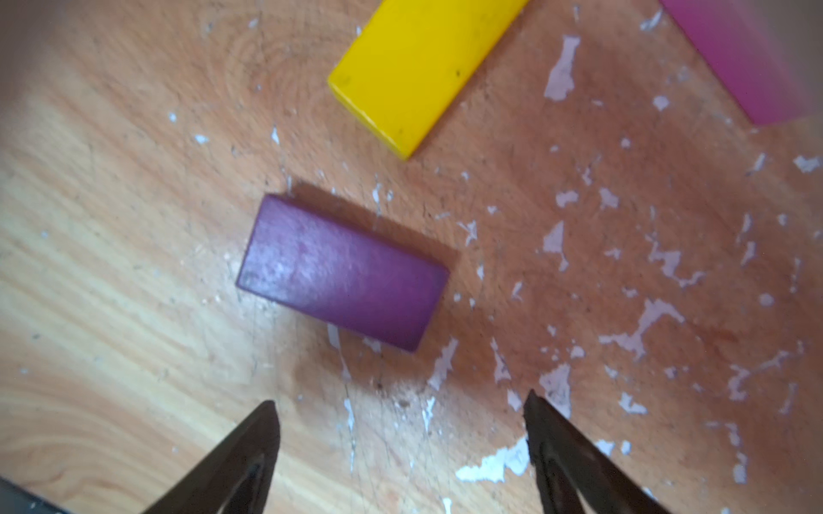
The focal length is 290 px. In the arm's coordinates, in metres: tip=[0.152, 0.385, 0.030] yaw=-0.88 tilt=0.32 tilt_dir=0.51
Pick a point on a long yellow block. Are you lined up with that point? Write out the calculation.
Long yellow block: at (421, 47)
Spot straight below the gripper: (402, 386)
Offset right in the image ≈ 0.004 m
Offset up in the image ≈ 0.105 m
Image right, in the arm's axes = (cos(yaw), sin(yaw)) = (cos(-0.88), sin(-0.88)) = (0.637, -0.771)
Image up, in the arm's axes = (-sin(yaw), cos(yaw)) = (0.771, 0.637)
Move = offset right × image right + offset up × image up = 0.004 × (0.637, -0.771) + 0.105 × (0.771, 0.637) = (0.084, 0.064) m
Target = tip + move = (0.152, 0.385) + (0.084, 0.064) = (0.236, 0.449) m
Distance to move = √(0.084² + 0.064²) = 0.106 m
Lined up (within 0.02 m)? 0.106 ≥ 0.02, so no
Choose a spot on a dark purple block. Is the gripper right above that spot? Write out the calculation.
Dark purple block: at (318, 266)
Spot straight below the gripper: (402, 386)
Offset right in the image ≈ -0.026 m
Offset up in the image ≈ 0.047 m
Image right, in the arm's axes = (cos(yaw), sin(yaw)) = (cos(-0.88), sin(-0.88)) = (0.637, -0.771)
Image up, in the arm's axes = (-sin(yaw), cos(yaw)) = (0.771, 0.637)
Move = offset right × image right + offset up × image up = -0.026 × (0.637, -0.771) + 0.047 × (0.771, 0.637) = (0.020, 0.050) m
Target = tip + move = (0.152, 0.385) + (0.020, 0.050) = (0.172, 0.435) m
Distance to move = √(0.020² + 0.050²) = 0.054 m
Lined up (within 0.02 m)? 0.054 ≥ 0.02, so no
